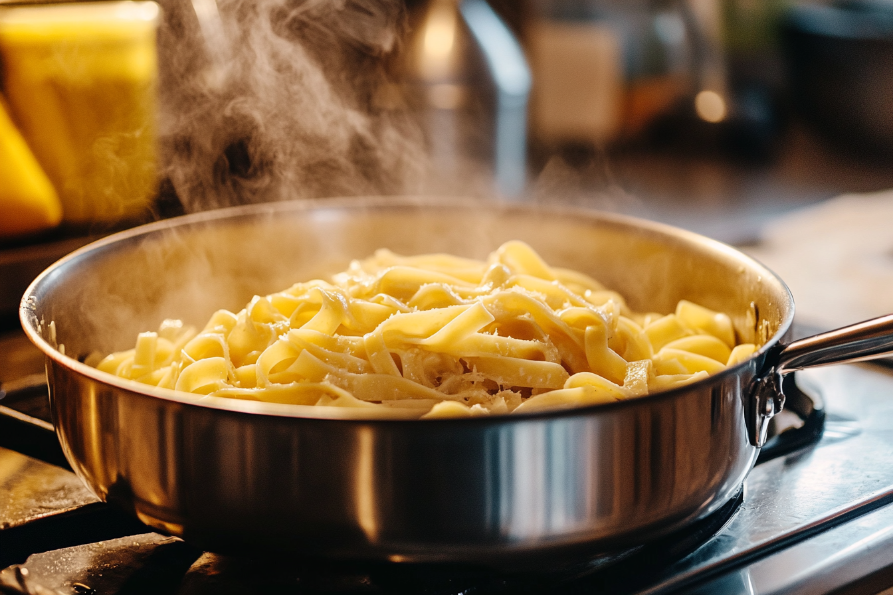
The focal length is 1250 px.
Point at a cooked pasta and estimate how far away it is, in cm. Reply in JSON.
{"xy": [436, 339], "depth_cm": 40.0}
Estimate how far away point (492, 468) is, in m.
0.325
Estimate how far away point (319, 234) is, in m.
0.528
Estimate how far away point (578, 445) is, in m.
0.327
